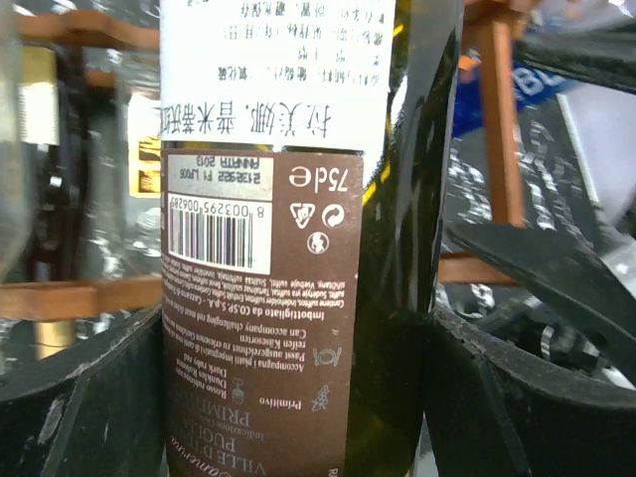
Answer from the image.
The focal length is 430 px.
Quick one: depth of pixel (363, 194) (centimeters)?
8.3 cm

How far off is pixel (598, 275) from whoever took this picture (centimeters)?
20.3 cm

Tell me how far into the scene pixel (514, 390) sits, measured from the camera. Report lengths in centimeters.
7.1 cm

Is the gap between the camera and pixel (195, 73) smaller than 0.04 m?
no

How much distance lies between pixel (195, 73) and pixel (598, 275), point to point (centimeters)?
20.3 cm

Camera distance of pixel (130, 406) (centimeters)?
9.1 cm

